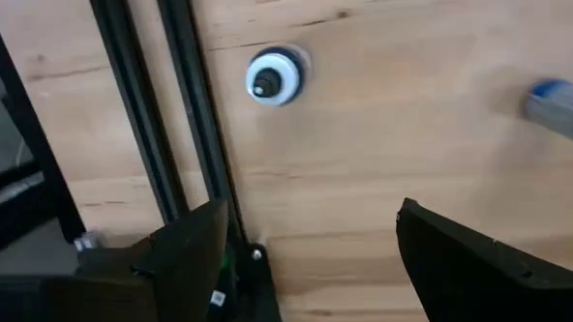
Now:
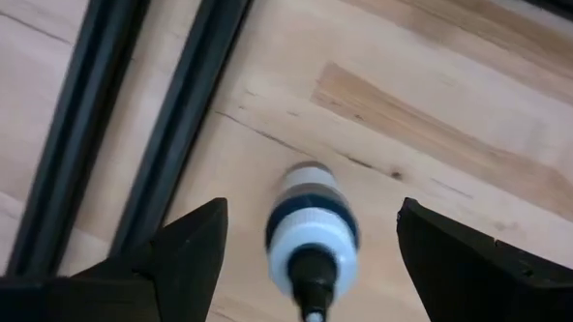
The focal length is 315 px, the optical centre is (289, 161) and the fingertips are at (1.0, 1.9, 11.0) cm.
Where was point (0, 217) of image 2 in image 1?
[140, 190]
